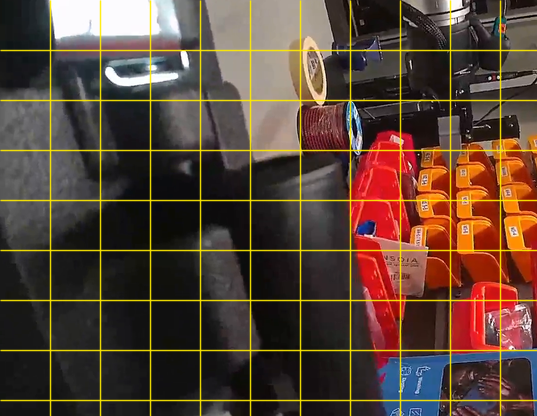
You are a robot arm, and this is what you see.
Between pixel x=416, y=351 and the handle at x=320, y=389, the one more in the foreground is the handle at x=320, y=389.
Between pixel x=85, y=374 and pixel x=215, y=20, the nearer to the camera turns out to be pixel x=85, y=374.
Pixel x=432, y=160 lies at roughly 96 cm from the camera.
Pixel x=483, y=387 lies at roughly 34 cm from the camera.
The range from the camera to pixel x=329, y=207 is 8 cm.
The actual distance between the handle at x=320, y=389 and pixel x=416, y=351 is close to 61 cm.
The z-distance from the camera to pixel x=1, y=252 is 9 cm.
